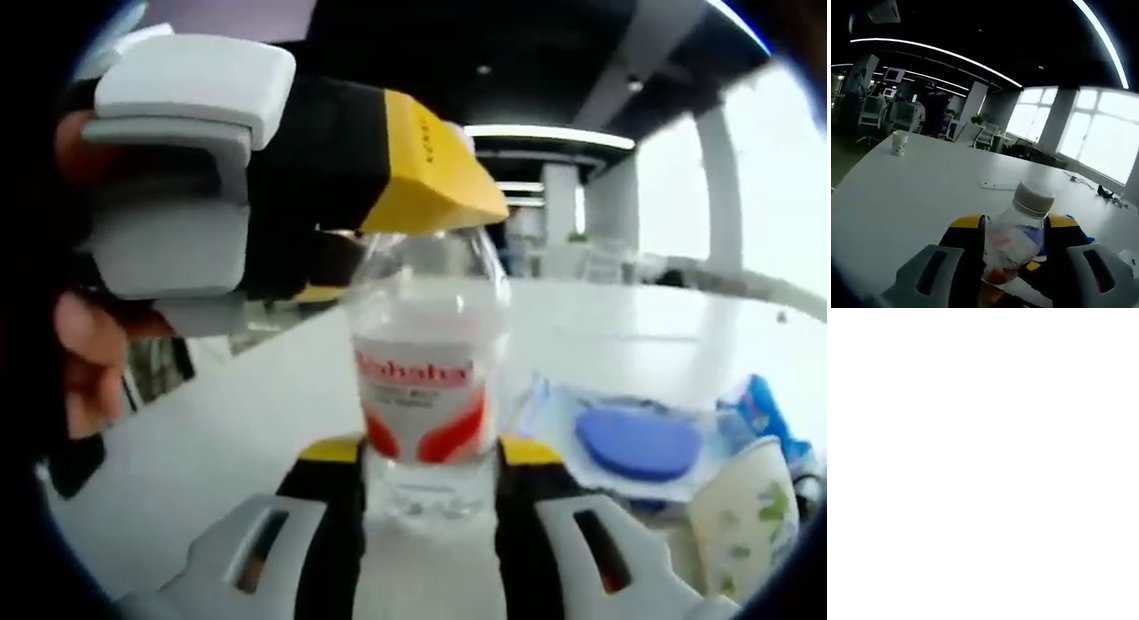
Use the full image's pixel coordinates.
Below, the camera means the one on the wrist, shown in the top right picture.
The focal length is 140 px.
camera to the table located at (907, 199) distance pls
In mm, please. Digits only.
269
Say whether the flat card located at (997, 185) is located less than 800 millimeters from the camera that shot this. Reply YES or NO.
YES.
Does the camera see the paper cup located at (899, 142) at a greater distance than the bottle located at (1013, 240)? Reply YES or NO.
YES.
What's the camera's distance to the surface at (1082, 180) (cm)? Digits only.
121.7
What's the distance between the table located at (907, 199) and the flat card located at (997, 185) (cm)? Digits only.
34.3
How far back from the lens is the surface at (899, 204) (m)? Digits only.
0.239
